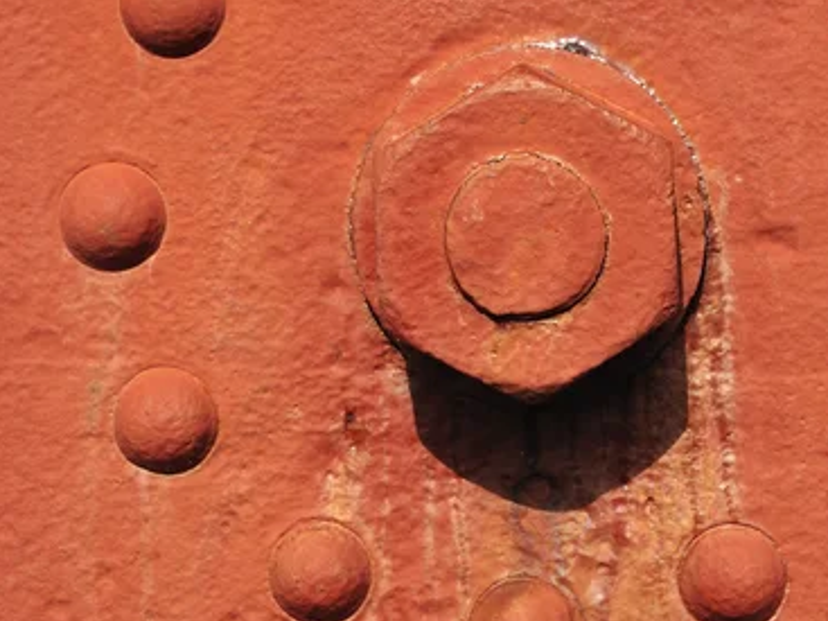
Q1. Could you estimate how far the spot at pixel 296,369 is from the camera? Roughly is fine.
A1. Roughly 81cm

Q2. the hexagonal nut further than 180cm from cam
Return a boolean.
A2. False

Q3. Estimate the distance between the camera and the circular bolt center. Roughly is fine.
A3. Roughly 76cm

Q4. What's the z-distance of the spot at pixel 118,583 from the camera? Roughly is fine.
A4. Roughly 81cm

